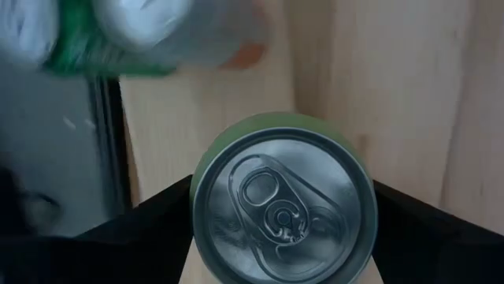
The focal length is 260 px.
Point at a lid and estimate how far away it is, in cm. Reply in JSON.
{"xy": [280, 206], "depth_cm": 7.6}
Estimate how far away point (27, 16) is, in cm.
14.2
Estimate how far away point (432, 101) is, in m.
0.230
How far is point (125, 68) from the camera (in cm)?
19.0
